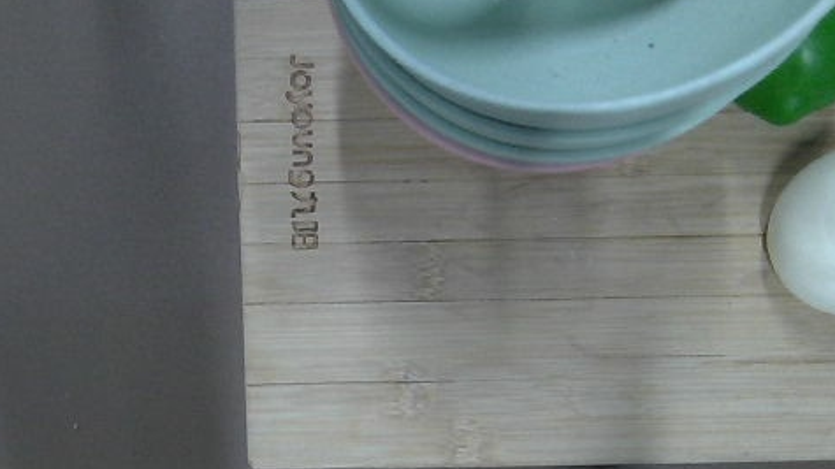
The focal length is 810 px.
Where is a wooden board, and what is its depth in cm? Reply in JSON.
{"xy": [466, 317], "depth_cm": 31.0}
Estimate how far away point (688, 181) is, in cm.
30.4
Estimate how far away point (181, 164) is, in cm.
31.5
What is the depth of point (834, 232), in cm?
27.7
